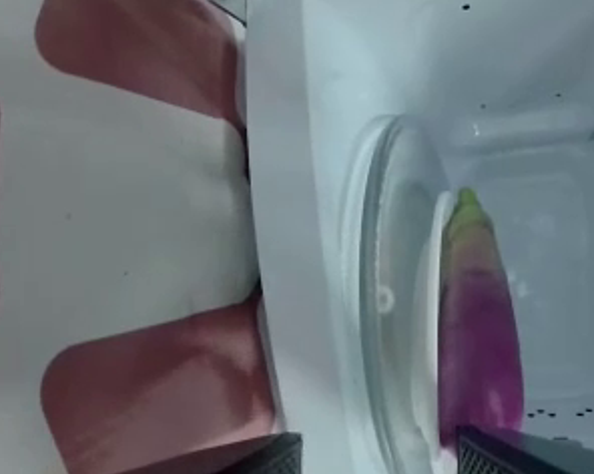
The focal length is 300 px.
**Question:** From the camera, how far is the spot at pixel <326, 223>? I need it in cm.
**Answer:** 9.9

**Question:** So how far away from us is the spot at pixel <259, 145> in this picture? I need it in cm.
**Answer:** 11.0

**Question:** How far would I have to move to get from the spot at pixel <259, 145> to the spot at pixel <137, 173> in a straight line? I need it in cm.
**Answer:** 4.2

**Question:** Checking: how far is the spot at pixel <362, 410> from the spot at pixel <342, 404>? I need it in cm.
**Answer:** 1.2

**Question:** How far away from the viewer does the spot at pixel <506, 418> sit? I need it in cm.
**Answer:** 10.0

